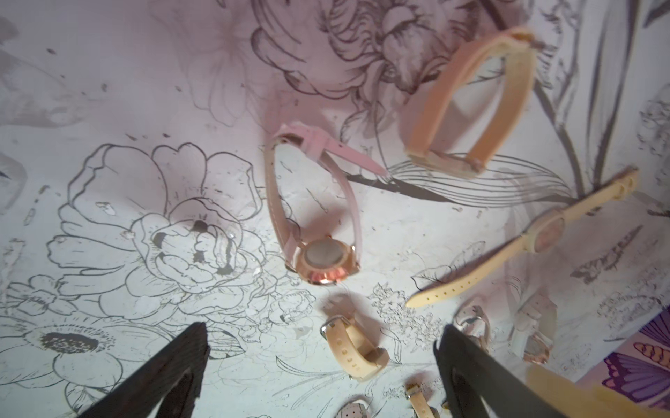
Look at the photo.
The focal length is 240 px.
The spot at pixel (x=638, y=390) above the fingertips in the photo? No.
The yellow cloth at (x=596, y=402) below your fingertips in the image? Yes.
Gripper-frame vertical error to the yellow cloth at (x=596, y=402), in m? Shift 0.087 meters down.
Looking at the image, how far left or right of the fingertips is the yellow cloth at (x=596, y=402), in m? 0.176 meters to the right.
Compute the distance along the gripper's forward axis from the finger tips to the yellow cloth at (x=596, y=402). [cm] Looks like 1.9 centimeters.
